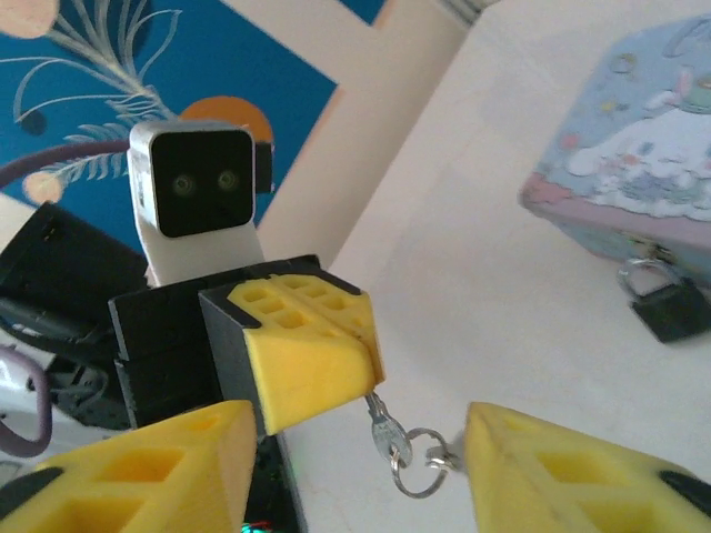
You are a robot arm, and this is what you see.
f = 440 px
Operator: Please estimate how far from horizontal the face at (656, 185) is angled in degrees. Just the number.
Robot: 2
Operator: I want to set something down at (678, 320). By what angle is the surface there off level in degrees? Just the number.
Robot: 58
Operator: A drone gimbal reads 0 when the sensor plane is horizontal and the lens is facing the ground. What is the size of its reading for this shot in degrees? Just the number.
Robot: 66
